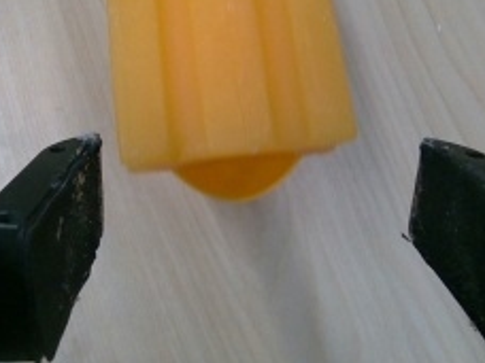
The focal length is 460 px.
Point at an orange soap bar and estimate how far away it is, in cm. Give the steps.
Position in the image: (232, 92)
Edges: (112, 41), (335, 26)
Size in pixels = sqrt((335 - 112)^2 + (41 - 26)^2) = 224 px
Actual size ≈ 6.9 cm
Depth = focal length * actual size / size in pixels = 460 * 6.9 / 224 = 14.2 cm
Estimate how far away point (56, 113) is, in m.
0.222
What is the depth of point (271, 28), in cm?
14.3
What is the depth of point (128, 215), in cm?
21.3
